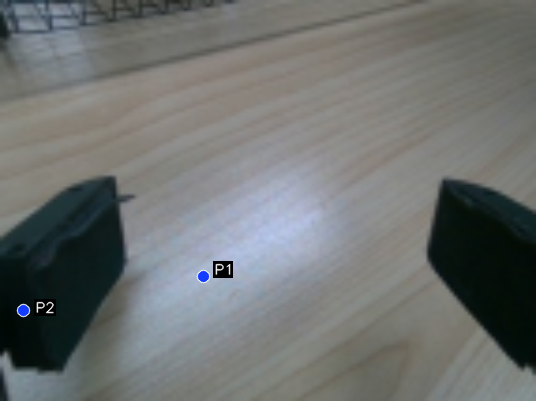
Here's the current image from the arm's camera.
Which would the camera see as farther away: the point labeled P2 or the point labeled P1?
The point labeled P1.
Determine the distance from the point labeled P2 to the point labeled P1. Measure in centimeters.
5.8 cm.
